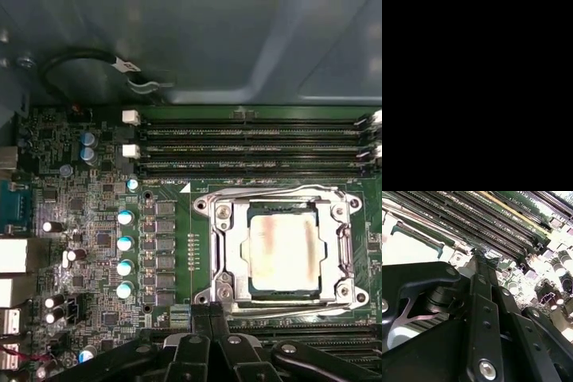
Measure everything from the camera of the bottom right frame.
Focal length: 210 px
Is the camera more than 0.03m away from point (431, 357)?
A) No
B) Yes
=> B
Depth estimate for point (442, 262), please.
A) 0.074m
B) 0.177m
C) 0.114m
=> C
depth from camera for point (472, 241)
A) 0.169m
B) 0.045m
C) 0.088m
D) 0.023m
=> A
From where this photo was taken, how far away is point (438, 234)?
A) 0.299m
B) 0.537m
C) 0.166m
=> C
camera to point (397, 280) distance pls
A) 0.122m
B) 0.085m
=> B
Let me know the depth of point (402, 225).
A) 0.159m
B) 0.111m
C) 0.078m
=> A
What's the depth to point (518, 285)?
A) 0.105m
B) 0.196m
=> B
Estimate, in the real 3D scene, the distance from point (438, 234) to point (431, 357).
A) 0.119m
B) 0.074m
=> A
